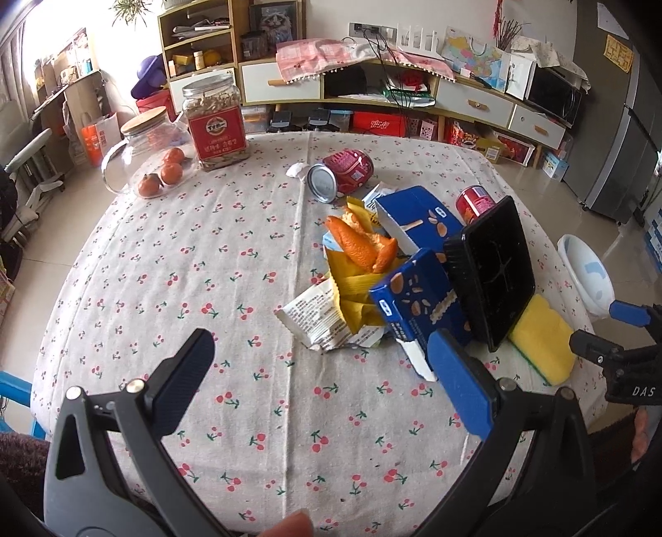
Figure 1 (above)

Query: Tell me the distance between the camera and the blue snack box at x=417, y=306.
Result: 0.171 m
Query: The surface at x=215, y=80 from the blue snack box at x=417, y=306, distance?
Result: 0.402 m
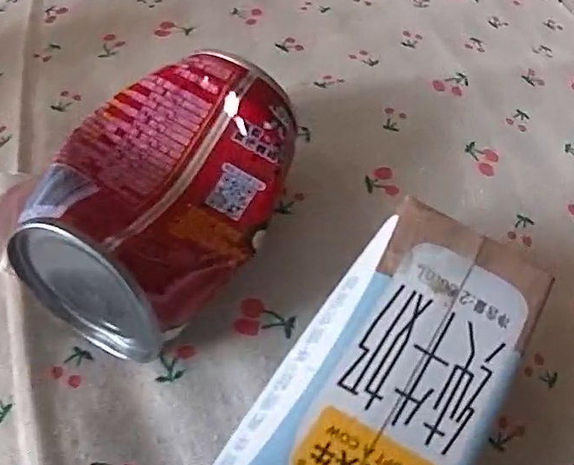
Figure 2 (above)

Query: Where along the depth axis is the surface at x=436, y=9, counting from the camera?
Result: 0.254 m
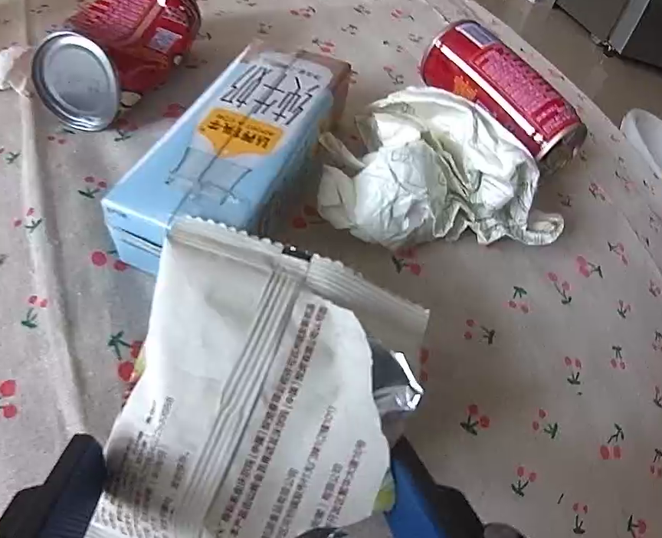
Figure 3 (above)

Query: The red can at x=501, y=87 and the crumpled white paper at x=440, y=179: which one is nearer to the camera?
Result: the crumpled white paper
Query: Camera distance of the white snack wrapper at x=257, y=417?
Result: 0.101 m
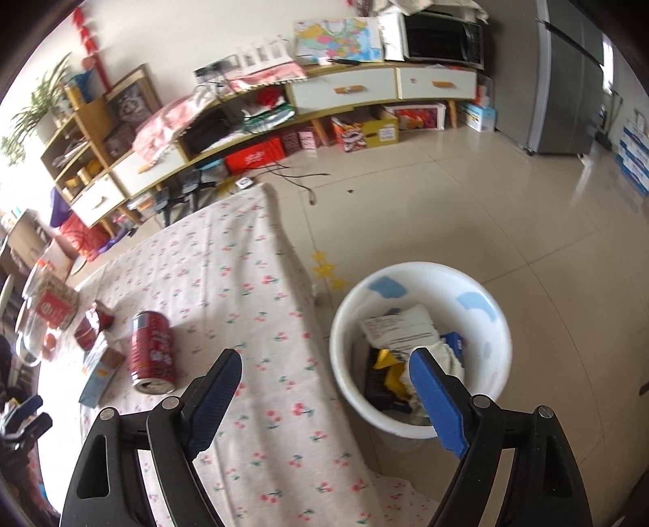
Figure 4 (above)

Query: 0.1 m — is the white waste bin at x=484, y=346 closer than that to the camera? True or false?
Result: false
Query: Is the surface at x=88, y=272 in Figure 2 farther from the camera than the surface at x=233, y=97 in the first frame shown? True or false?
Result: false
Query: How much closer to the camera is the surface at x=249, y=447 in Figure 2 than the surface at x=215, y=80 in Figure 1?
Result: 0.191 m
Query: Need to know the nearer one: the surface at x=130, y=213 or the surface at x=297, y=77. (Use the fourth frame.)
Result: the surface at x=297, y=77
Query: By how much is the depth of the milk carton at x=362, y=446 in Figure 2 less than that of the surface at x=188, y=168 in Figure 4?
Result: 0.882 m
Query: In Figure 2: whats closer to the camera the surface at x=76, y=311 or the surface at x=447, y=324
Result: the surface at x=447, y=324
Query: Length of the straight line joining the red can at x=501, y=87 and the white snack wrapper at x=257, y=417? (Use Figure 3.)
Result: 0.196 m
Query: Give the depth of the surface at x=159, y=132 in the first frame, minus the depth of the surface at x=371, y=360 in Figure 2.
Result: 0.185 m
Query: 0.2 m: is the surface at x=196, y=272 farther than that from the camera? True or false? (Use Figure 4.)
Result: true
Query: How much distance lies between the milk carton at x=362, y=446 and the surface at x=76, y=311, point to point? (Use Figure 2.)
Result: 0.089 m
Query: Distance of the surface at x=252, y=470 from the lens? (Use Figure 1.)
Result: 0.133 m
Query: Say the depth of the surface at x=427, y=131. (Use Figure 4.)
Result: 1.068 m
